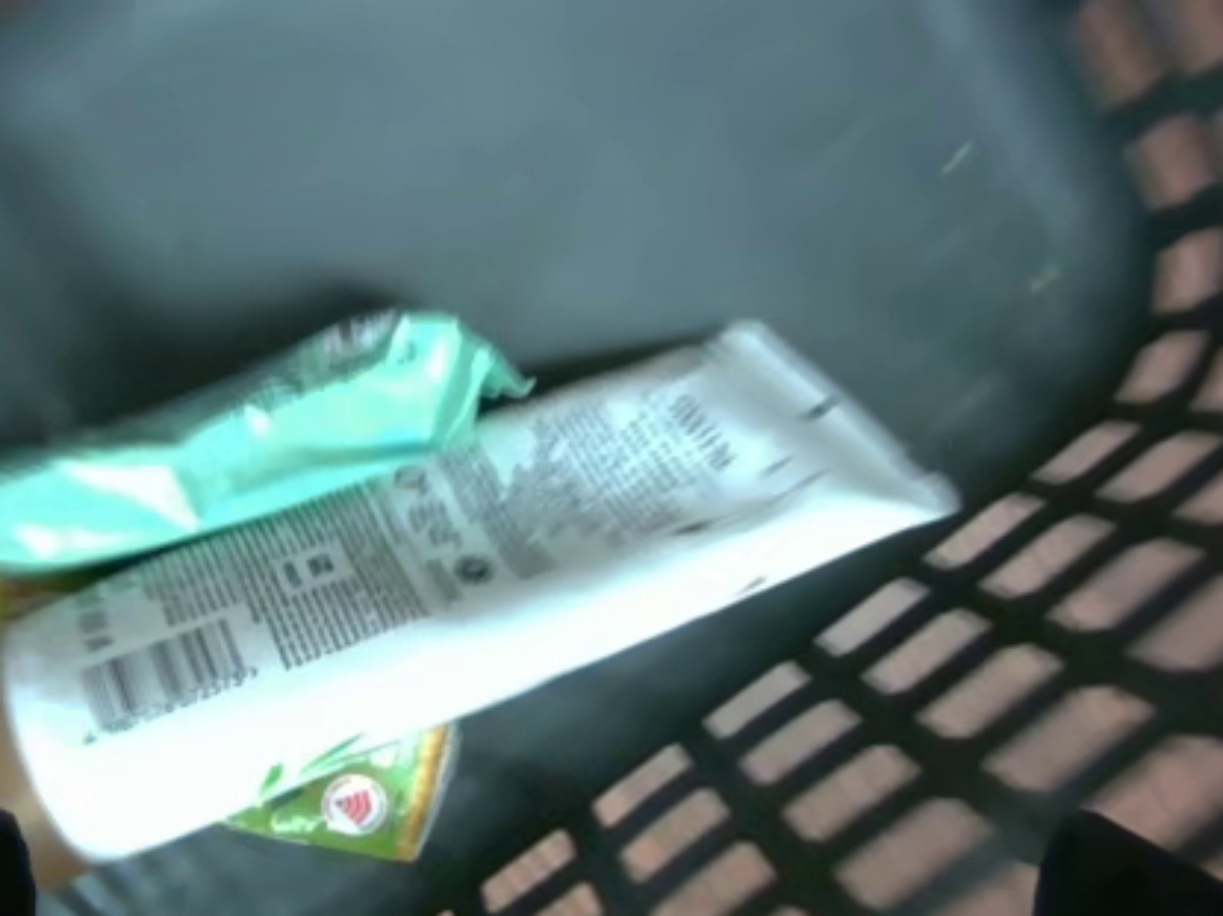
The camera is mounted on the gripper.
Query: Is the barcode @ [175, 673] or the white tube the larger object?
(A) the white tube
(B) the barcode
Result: (A) the white tube
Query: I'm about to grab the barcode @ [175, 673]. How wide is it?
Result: 1.3 centimeters.
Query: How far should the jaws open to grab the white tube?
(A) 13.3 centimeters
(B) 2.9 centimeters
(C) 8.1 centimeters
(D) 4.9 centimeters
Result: (D) 4.9 centimeters
